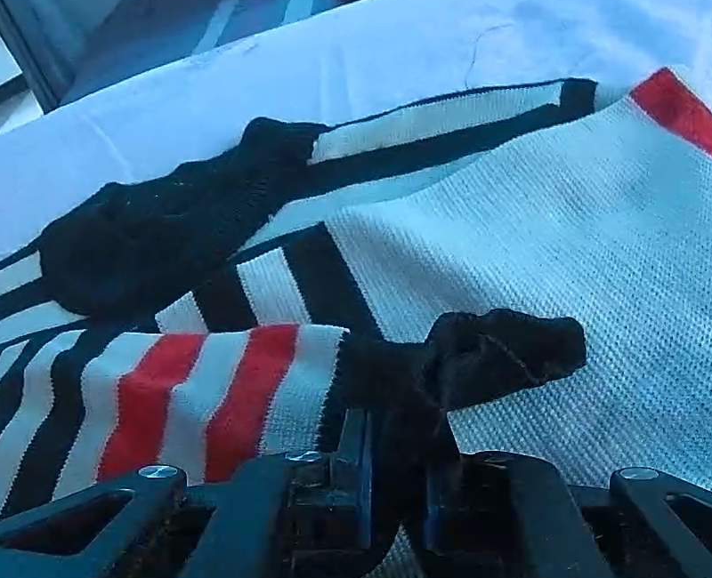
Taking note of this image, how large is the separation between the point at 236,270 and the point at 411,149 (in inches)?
3.44

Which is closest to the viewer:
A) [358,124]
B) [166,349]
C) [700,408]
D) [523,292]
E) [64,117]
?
[700,408]

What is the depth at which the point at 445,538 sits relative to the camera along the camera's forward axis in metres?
0.094

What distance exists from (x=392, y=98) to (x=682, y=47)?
14.3cm

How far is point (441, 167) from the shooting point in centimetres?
25.2

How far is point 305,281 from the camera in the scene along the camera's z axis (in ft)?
0.734

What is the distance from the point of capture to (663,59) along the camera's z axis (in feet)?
0.863

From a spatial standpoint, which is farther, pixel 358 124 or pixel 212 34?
pixel 212 34

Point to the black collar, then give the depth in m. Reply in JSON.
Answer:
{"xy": [184, 213], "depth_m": 0.295}

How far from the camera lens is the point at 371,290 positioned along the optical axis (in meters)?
0.208

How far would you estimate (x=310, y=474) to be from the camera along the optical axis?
97 mm

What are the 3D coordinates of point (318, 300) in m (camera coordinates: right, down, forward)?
(-0.012, 0.004, 0.216)

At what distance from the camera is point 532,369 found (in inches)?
6.20

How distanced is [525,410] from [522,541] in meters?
0.087

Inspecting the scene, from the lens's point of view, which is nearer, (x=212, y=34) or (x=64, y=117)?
(x=64, y=117)

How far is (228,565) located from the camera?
0.222ft

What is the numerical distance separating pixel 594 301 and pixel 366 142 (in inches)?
5.58

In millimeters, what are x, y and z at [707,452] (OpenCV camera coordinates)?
(79, 38, 132)

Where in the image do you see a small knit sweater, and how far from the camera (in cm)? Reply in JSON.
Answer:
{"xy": [576, 231], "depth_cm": 19.1}
